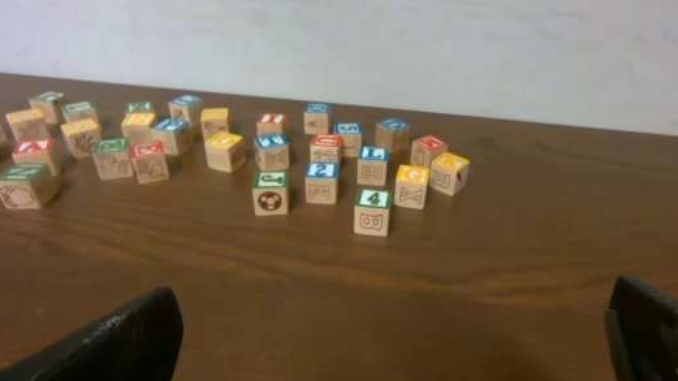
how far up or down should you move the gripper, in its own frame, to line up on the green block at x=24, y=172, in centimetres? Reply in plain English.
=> Shift 8.6 cm down.
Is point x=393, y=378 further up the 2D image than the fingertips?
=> No.
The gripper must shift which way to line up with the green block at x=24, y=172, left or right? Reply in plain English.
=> Easy: left.
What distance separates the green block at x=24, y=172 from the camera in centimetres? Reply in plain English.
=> It's about 37.1 cm away.
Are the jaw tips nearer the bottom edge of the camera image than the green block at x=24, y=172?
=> Yes.
